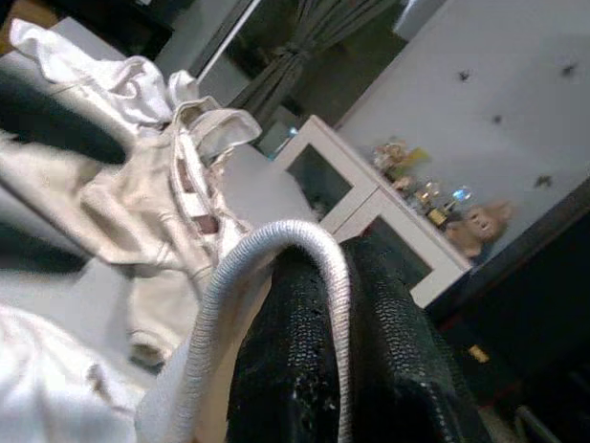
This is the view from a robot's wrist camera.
Input: What is the true 3D distance from the spot at <251, 301> to the spot at <415, 235>, in metres?
Output: 1.212 m.
Input: Estimate how far from the lens the spot at <419, 221> is. [metres]
Output: 1.226 m.
Input: Which is closest to the camera between the spot at <140, 254> and the spot at <169, 175>?
Output: The spot at <140, 254>.
Input: Seen from the camera, which is farther off, the spot at <415, 235> or the spot at <194, 104>?
Output: The spot at <415, 235>.
